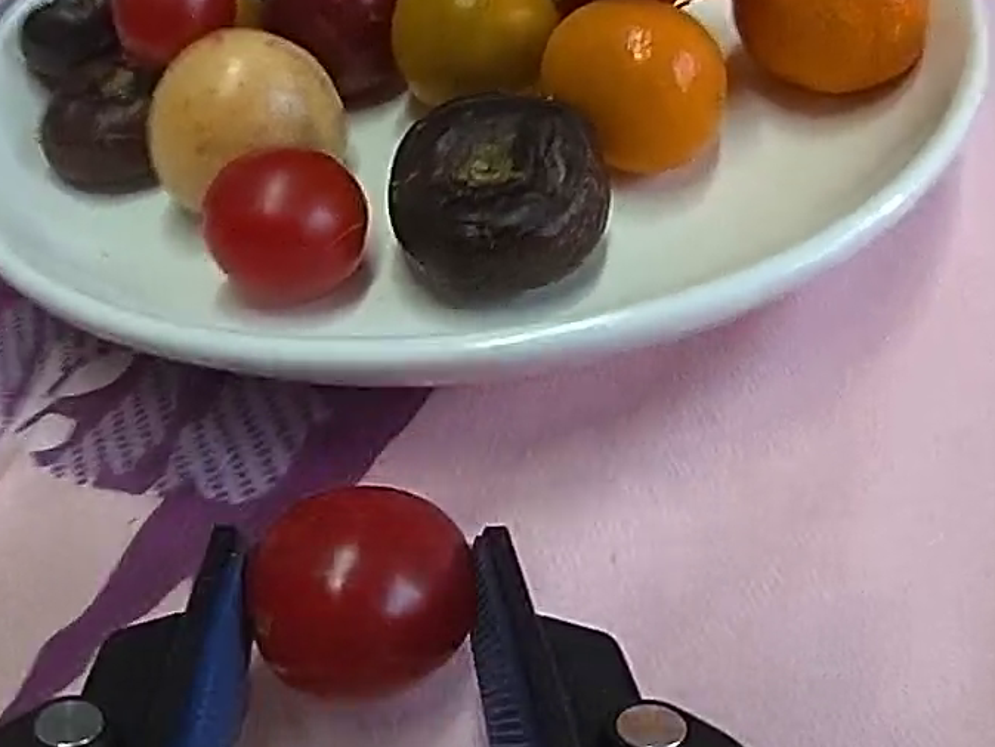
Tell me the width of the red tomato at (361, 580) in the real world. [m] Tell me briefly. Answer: About 0.029 metres.
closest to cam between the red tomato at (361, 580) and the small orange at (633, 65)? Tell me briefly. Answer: The red tomato is in front.
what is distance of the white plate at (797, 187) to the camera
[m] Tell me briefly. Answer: That's 0.167 metres.
